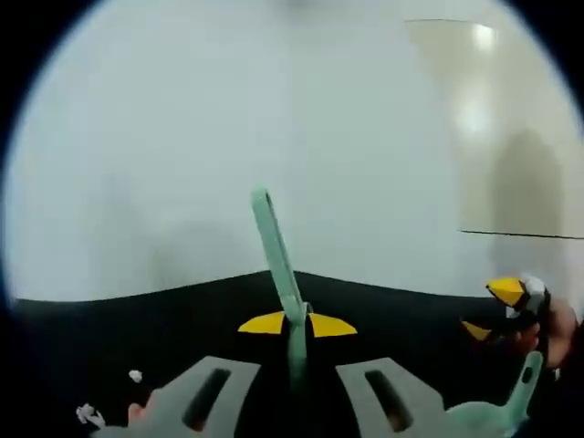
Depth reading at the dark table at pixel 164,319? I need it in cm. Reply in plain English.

That's 23.6 cm.

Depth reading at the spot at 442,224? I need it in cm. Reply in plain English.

That's 35.7 cm.

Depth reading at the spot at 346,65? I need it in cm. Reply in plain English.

That's 48.6 cm.

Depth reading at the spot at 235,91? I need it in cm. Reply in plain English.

That's 47.6 cm.

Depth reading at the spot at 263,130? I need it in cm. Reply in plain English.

That's 58.4 cm.

